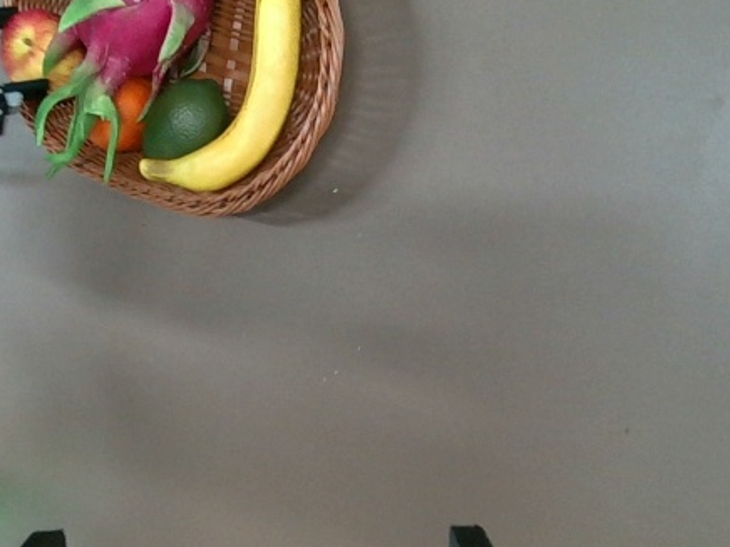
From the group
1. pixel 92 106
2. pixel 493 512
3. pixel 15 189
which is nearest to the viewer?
pixel 92 106

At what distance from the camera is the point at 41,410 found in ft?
2.36

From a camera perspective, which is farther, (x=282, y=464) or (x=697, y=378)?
(x=282, y=464)

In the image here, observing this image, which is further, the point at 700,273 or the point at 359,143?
the point at 359,143

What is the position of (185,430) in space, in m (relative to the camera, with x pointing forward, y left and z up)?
(0.641, 0.184, -0.161)

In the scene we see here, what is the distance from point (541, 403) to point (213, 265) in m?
0.31

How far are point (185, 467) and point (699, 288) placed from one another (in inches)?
19.32

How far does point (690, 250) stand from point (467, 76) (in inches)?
7.72

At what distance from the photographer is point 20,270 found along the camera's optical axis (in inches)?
27.50

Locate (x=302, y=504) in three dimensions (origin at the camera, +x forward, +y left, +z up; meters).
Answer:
(0.599, 0.059, -0.218)

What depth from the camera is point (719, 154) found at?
0.44 metres

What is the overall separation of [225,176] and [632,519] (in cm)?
40.2

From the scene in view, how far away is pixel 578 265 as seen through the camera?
482mm

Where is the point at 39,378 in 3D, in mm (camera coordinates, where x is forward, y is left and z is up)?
(713, 378, -122)

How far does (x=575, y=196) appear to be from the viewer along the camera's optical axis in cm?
47.6

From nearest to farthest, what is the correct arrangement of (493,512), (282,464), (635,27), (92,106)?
(635,27) → (92,106) → (493,512) → (282,464)

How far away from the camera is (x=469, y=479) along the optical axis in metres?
0.53

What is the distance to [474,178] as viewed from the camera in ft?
1.64

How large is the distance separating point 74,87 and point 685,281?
44.9cm

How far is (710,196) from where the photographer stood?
17.56 inches

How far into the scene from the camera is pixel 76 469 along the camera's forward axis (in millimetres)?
711

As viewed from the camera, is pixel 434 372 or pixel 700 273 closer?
pixel 700 273

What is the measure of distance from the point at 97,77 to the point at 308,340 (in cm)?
27.6
